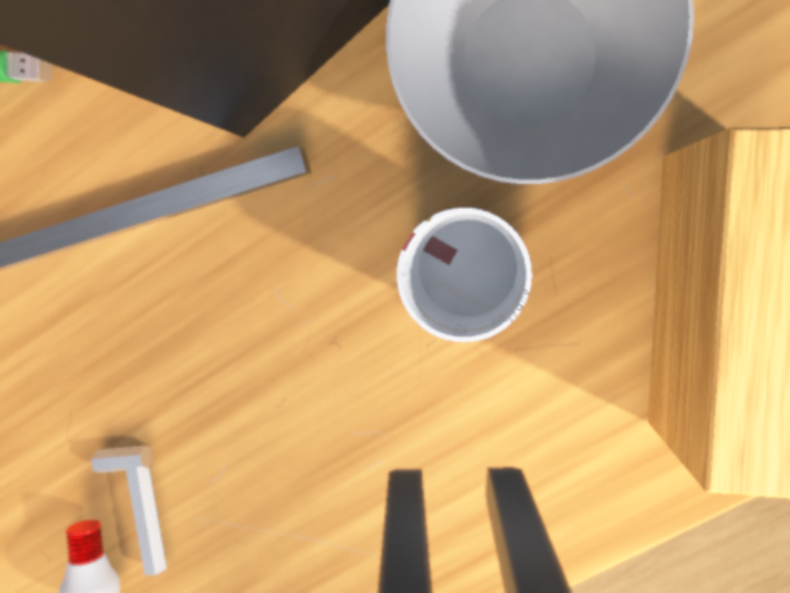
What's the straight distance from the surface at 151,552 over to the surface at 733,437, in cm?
19.6 cm
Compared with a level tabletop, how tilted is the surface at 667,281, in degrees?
90°
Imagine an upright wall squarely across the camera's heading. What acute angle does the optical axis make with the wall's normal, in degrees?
80°
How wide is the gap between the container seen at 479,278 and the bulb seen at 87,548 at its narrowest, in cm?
14.6 cm
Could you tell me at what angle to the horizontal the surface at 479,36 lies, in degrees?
0°
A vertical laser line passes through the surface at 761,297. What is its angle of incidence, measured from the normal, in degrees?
0°
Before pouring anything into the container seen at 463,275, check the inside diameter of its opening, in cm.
3.4 cm
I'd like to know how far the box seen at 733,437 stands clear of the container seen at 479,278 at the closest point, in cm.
4.1 cm
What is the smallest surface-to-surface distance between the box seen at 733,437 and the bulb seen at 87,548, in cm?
19.6 cm
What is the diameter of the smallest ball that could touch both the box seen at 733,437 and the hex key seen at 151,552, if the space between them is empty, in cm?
17.6 cm
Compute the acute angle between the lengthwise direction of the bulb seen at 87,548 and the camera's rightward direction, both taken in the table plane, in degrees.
87°
